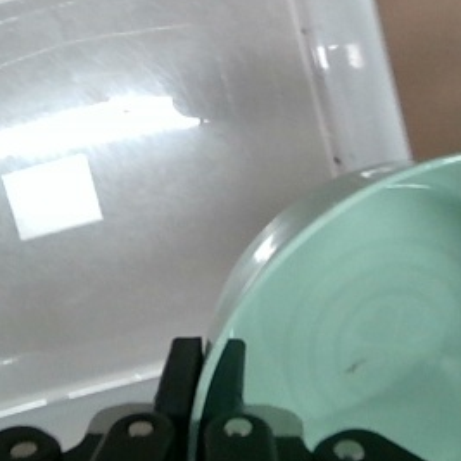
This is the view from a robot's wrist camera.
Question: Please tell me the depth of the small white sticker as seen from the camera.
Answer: Approximately 355mm

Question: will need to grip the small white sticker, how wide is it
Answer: Approximately 45mm

